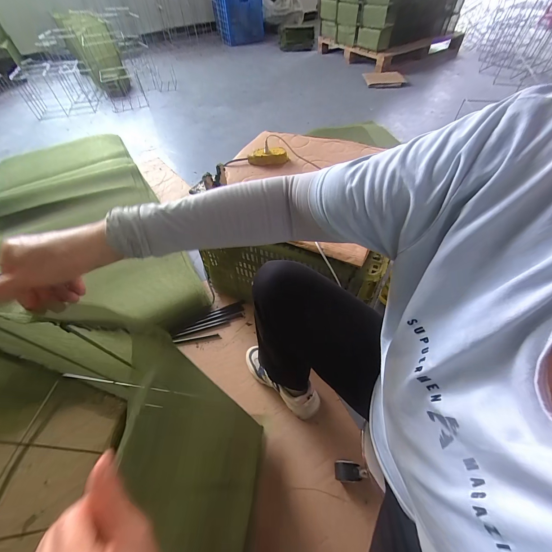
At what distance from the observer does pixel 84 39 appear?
183.3 centimetres

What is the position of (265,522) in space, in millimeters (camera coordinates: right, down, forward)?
(-26, 568, 603)

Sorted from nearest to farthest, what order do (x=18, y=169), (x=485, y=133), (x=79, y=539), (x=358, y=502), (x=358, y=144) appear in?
(x=79, y=539) → (x=485, y=133) → (x=358, y=502) → (x=358, y=144) → (x=18, y=169)

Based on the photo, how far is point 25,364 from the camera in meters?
0.49

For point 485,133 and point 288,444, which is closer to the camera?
point 485,133

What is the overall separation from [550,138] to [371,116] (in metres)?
2.47

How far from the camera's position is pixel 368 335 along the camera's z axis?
0.54 meters

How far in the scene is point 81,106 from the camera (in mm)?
1995

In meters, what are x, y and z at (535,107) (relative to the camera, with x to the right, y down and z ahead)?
(0.161, -0.104, 0.163)

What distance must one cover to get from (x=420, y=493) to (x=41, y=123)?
2.84 metres

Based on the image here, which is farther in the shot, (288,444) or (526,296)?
(288,444)

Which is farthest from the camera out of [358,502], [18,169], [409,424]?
[18,169]

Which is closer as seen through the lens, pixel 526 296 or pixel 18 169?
pixel 526 296

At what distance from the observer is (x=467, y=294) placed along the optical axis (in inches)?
8.51

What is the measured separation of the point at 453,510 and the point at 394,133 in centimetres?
201.9

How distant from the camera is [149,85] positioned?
2152 millimetres

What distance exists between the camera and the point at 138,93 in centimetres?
211.1

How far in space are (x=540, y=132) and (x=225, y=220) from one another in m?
0.27

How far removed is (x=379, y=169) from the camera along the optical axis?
236 mm

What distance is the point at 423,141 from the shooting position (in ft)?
0.73

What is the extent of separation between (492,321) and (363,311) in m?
0.33

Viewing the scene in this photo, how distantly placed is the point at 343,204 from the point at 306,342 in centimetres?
36.9

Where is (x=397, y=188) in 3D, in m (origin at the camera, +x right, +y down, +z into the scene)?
(0.104, -0.075, 0.224)
